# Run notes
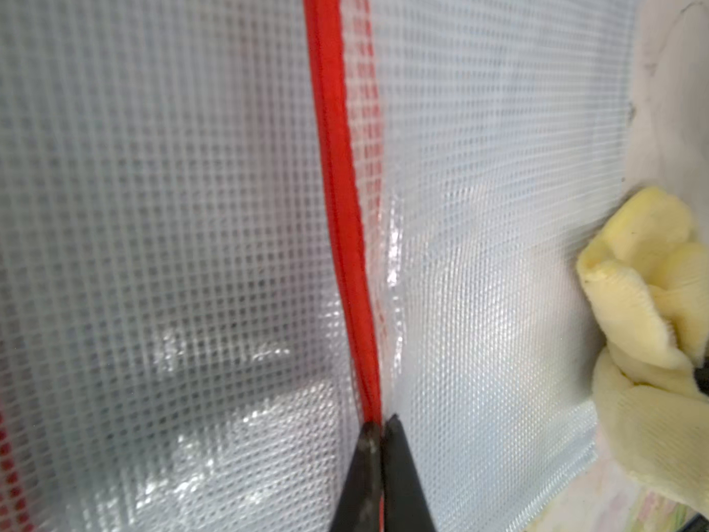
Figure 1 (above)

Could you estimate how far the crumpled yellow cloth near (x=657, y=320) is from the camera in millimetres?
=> 140 millimetres.
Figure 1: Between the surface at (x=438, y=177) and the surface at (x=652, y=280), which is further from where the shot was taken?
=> The surface at (x=652, y=280).
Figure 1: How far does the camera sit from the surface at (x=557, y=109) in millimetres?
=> 123 millimetres.
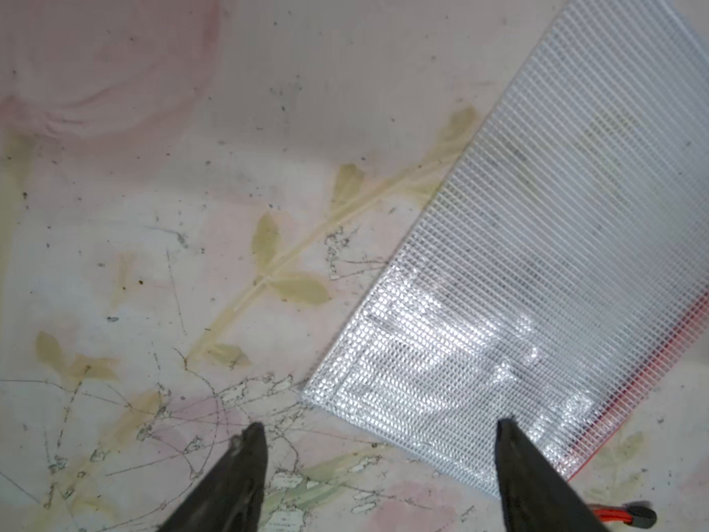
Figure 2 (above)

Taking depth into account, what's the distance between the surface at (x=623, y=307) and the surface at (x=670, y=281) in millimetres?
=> 29 millimetres.
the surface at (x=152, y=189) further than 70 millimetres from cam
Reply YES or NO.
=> YES.
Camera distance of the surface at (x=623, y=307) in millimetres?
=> 179 millimetres.
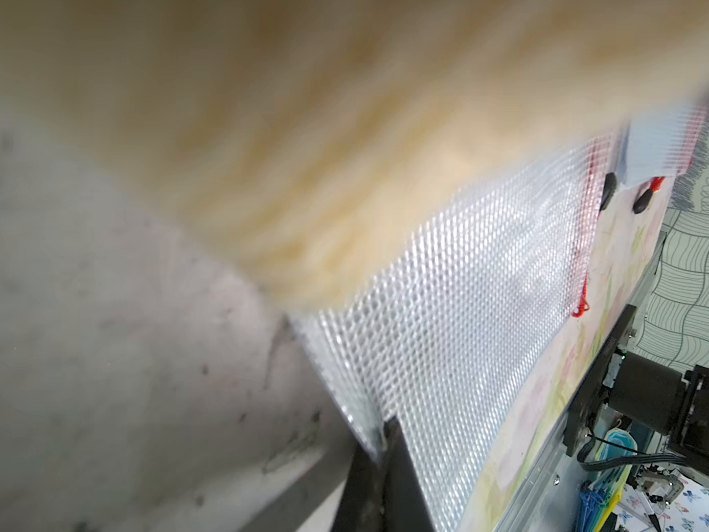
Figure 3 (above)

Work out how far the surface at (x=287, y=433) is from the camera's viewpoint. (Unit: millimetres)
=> 76 millimetres.
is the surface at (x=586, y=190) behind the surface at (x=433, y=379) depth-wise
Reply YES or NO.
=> YES.
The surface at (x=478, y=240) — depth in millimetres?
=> 103 millimetres.
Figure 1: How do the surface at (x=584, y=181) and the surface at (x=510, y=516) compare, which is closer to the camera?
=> The surface at (x=584, y=181).
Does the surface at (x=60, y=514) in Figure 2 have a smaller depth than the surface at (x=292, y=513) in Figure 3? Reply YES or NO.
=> NO.
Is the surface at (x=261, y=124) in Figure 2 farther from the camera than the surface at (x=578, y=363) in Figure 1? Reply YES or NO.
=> NO.
